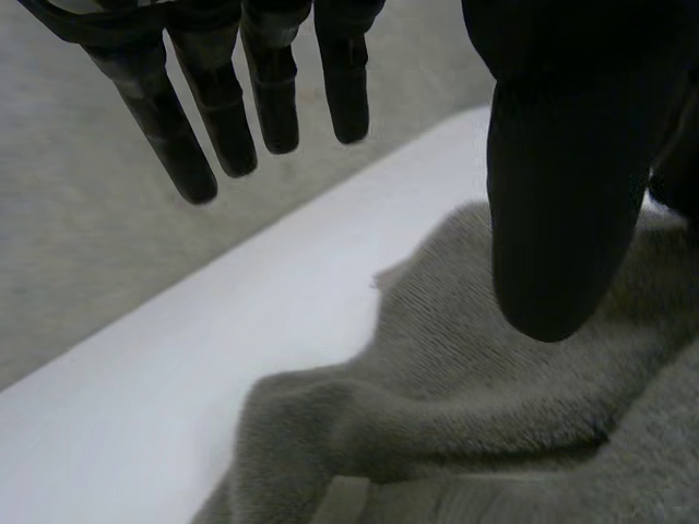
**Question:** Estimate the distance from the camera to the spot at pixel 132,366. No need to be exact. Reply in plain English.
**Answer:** From the lens, the spot at pixel 132,366 is about 48 cm away.

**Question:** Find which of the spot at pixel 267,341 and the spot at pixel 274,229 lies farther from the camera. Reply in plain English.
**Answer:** Of the two, the spot at pixel 267,341 and the spot at pixel 274,229, the farther is the spot at pixel 274,229.

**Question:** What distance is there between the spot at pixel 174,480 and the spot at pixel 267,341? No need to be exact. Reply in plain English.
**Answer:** From the spot at pixel 174,480 to the spot at pixel 267,341 it is 16 cm.

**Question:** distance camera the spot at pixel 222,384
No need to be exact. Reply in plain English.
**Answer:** Relative to the camera, the spot at pixel 222,384 sits at a depth of 41 cm.

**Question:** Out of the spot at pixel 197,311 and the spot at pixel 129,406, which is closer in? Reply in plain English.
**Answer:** Of the spot at pixel 197,311 and the spot at pixel 129,406, the shallower in depth is the spot at pixel 129,406.

